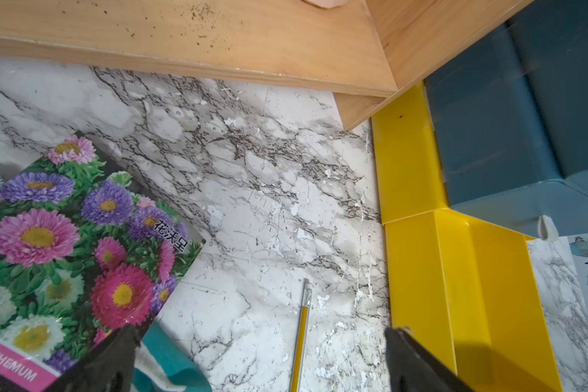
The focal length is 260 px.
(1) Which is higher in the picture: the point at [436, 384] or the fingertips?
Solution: the fingertips
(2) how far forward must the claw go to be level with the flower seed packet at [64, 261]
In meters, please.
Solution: roughly 0.054 m
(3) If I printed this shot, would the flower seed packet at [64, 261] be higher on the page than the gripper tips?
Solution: yes
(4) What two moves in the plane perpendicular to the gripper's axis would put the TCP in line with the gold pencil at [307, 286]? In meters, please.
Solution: 0.045 m to the right, 0.090 m down
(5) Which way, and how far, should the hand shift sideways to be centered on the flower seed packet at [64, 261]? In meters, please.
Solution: 0.110 m to the left
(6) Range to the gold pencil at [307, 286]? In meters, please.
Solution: roughly 0.238 m
